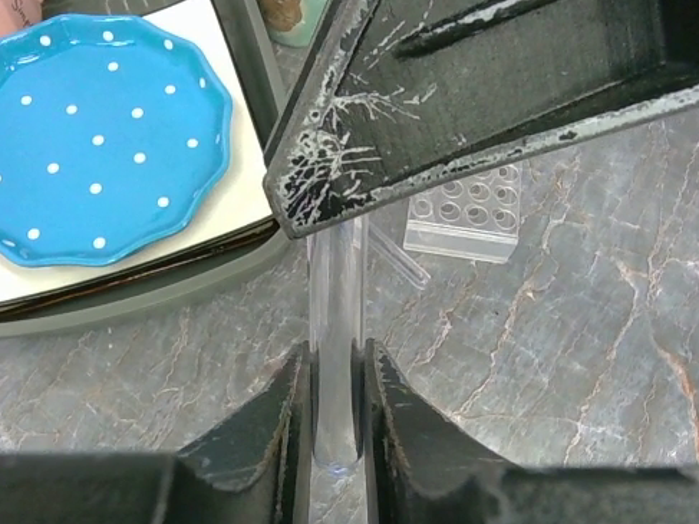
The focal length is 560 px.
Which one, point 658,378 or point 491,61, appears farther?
point 658,378

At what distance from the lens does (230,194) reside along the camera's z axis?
389mm

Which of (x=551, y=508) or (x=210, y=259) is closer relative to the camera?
(x=551, y=508)

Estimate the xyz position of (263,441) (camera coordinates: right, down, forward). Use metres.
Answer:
(-0.013, 0.027, 0.083)

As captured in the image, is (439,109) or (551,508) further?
(439,109)

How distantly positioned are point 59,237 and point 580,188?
37.4 centimetres

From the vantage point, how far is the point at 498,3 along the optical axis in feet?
0.301

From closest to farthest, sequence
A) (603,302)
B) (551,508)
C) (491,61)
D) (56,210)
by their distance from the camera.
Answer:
(551,508), (491,61), (56,210), (603,302)

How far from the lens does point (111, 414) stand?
36.3 cm

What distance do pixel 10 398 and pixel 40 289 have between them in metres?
0.078

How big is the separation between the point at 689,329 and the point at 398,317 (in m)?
0.203

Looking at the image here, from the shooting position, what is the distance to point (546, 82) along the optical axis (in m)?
0.099

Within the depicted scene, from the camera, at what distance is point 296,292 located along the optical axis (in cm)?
39.9

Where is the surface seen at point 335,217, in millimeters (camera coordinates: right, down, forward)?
(-3, -8, 103)

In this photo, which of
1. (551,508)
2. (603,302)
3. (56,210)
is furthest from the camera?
(603,302)

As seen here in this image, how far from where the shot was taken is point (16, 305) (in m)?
0.365

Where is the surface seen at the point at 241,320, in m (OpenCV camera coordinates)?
(-0.075, 0.041, 0.390)

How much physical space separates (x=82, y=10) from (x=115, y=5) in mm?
29

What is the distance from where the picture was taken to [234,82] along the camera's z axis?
43.0 cm

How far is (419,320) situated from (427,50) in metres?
0.307

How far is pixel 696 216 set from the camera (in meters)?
0.425

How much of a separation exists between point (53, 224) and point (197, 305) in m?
0.106

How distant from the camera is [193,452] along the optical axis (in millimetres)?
79
